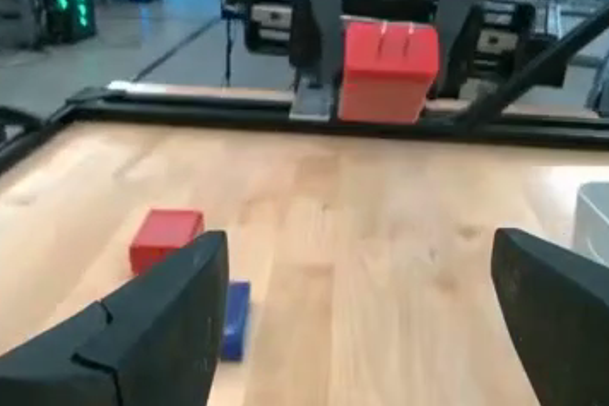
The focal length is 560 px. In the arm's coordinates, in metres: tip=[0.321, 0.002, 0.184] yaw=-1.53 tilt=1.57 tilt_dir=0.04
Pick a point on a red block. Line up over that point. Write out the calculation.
Red block: at (171, 228)
Going straight down, the gripper lands: below the picture
Offset right in the picture ≈ -0.112 m
Offset up in the picture ≈ 0.288 m
Picture right, in the arm's axes = (cos(yaw), sin(yaw)) = (cos(-1.53), sin(-1.53)) = (0.041, -0.999)
Picture up, in the arm's axes = (-sin(yaw), cos(yaw)) = (0.999, 0.041)
Move = offset right × picture right + offset up × picture up = -0.112 × (0.041, -0.999) + 0.288 × (0.999, 0.041) = (0.283, 0.124) m
Goal = tip + move = (0.321, 0.002) + (0.283, 0.124) = (0.604, 0.126) m
Distance to move = √(0.283² + 0.124²) = 0.309 m
Lined up to begin with (within 0.02 m)? 0.309 ≥ 0.02, so no
